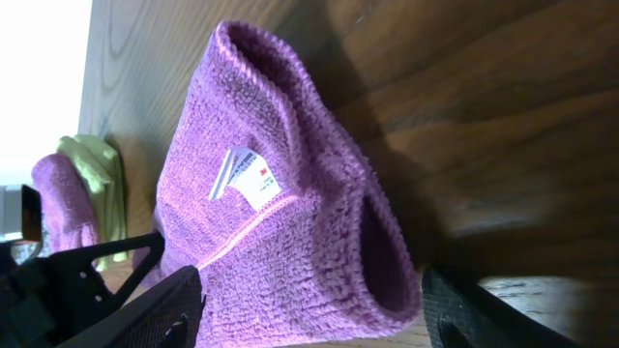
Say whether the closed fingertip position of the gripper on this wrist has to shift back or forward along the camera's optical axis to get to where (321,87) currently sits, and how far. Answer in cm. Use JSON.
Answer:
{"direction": "forward", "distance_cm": 2.3}

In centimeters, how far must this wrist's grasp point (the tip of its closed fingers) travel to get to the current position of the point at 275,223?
2.9

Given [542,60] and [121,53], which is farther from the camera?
[121,53]

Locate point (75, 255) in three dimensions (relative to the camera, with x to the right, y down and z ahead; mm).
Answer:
(-172, 62, 232)

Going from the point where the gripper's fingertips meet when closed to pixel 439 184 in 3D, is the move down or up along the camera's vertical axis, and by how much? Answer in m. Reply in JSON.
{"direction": "up", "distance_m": 0.032}

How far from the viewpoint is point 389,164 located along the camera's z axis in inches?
3.96

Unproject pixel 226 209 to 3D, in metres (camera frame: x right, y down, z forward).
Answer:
(-0.038, 0.017, 0.148)

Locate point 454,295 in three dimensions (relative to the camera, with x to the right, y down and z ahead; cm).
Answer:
(3.4, 2.8, 7.2)

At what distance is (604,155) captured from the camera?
0.063m

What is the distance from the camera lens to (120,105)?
0.365 meters

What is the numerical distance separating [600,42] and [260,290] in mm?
122

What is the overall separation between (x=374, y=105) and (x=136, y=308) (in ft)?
0.281

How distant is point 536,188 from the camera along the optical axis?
7.2cm

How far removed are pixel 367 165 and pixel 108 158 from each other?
40.1 centimetres

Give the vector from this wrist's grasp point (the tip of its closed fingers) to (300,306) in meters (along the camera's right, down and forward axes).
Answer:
(-0.002, 0.008, 0.005)

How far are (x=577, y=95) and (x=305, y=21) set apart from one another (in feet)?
0.295

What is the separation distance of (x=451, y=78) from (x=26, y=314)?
0.895ft

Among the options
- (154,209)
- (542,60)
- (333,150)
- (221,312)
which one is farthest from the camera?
(154,209)

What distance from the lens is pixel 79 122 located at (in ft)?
2.225

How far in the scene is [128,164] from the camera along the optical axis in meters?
0.369

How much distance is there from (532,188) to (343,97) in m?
0.063

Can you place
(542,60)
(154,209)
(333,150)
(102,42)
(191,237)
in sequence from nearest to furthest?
1. (542,60)
2. (333,150)
3. (191,237)
4. (154,209)
5. (102,42)

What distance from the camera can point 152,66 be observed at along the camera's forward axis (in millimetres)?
259

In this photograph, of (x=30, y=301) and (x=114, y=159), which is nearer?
(x=30, y=301)

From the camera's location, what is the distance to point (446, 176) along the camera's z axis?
0.087m

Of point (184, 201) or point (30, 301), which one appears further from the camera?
point (30, 301)

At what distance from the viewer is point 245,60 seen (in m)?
0.096
